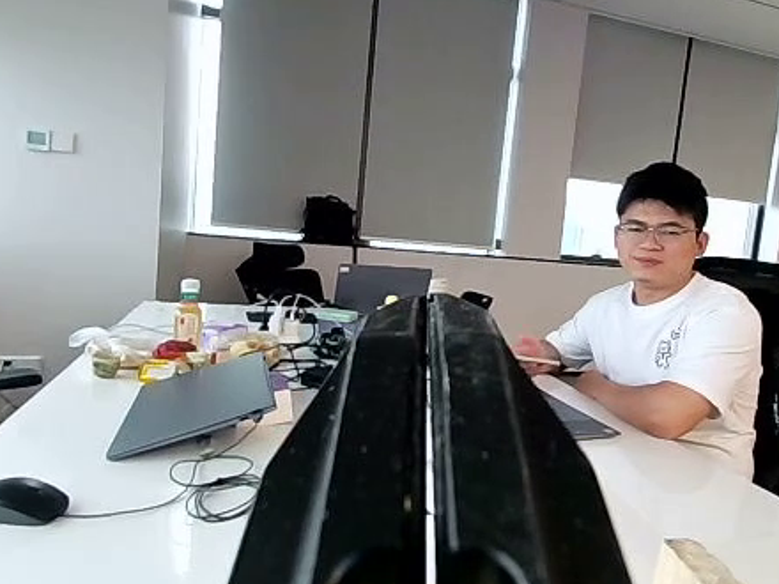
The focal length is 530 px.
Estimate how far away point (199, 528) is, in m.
0.621
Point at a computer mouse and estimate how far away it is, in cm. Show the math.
Location: (11, 499)
Edges: (16, 478), (16, 524)
Size in pixels = 524 − 478 = 46 px
Real size ≈ 5.1 cm
Distance from the camera = focal length × real size ÷ size in pixels = 530 × 5.1 ÷ 46 = 58.8 cm
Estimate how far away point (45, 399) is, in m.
0.949
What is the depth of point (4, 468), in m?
0.705
